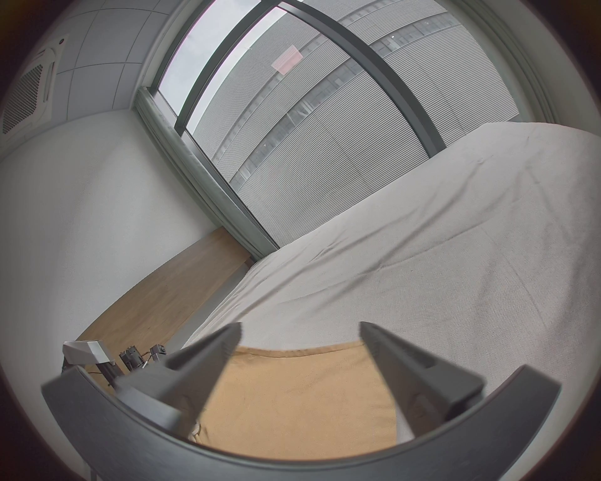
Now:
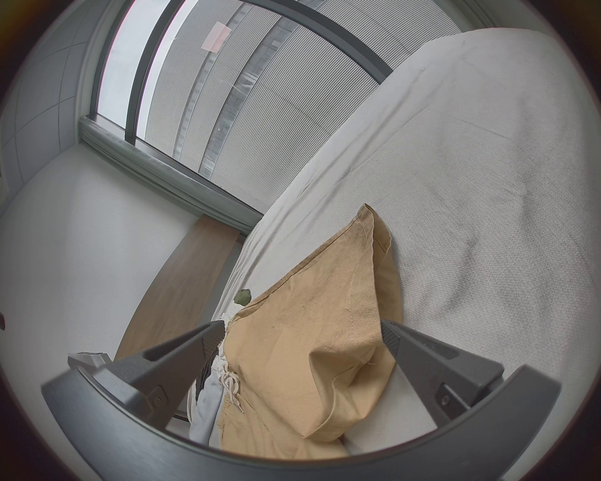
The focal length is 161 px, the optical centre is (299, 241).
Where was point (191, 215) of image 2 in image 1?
[210, 222]
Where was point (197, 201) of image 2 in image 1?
[220, 212]
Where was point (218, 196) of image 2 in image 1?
[242, 215]
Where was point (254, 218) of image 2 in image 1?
[269, 248]
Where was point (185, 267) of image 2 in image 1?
[186, 272]
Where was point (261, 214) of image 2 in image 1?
[276, 246]
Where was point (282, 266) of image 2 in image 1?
[279, 334]
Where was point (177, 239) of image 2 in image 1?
[188, 240]
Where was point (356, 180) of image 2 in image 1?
[382, 284]
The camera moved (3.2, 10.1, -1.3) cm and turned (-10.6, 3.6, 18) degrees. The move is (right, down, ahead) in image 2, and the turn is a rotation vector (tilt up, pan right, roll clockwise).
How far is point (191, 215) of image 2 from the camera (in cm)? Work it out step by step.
In image 1: (210, 222)
Lens distortion: too large to triangulate
Estimated depth ≈ 133.0 cm
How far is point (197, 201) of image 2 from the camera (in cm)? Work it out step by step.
In image 1: (220, 212)
Lens distortion: too large to triangulate
Estimated depth ≈ 122.7 cm
